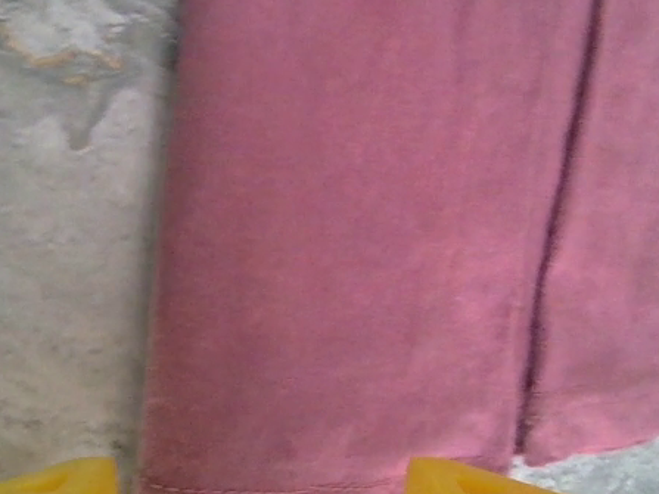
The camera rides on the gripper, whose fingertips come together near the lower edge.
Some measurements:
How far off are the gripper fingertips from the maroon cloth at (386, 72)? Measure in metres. Roughly 0.086 m
